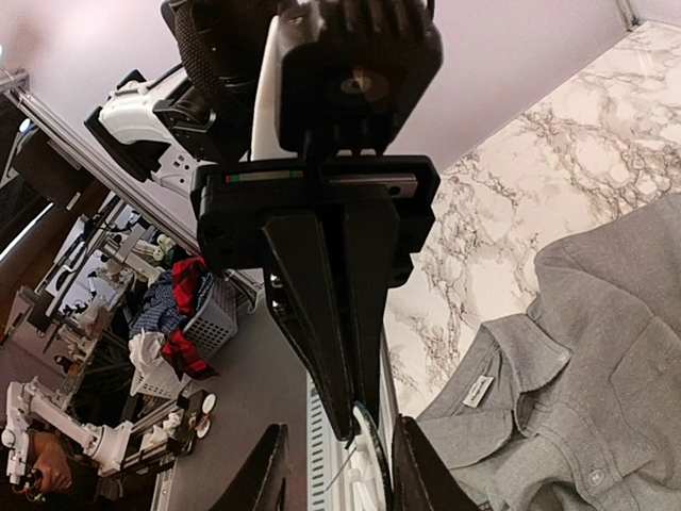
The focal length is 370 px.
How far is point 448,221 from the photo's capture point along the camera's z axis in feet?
1.667

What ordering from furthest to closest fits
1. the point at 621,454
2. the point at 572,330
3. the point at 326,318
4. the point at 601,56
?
the point at 601,56 > the point at 572,330 > the point at 621,454 > the point at 326,318

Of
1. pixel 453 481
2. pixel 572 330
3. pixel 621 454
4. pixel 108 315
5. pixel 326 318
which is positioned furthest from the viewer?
pixel 108 315

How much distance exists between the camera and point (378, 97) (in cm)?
8.4

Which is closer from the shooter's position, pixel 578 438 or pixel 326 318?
pixel 326 318

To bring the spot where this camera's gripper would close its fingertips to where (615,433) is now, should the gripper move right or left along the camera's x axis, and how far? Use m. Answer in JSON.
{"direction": "right", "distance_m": 0.179}

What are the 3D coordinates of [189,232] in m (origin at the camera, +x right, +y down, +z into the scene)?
(-0.297, -0.042, 0.729)

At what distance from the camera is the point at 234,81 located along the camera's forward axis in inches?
6.45

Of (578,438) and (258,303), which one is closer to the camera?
(578,438)

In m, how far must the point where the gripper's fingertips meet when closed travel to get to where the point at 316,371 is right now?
0.042

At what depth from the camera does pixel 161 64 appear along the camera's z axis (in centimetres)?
53.4

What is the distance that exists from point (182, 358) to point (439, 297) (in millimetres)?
510

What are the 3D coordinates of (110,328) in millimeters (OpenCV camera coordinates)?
(-2081, 707, 2971)

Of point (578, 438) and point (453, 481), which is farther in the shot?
point (578, 438)

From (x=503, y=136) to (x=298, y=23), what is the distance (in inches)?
22.53

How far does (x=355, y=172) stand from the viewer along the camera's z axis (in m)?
0.146

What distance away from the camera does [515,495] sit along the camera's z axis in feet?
0.537

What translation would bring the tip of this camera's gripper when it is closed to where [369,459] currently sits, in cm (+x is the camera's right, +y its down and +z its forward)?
(1.0, 0.7, 0.0)

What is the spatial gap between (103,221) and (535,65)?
0.972 meters

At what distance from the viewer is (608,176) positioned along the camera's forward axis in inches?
13.39

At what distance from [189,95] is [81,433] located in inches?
37.74

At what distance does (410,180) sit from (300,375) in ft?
1.428

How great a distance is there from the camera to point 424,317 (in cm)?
43.1

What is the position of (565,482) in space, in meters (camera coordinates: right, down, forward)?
(0.143, 0.140, 0.162)

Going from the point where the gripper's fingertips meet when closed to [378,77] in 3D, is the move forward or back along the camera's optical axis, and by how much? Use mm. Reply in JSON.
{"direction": "back", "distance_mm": 18}

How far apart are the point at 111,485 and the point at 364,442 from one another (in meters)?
1.064

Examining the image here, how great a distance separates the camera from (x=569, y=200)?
0.368m
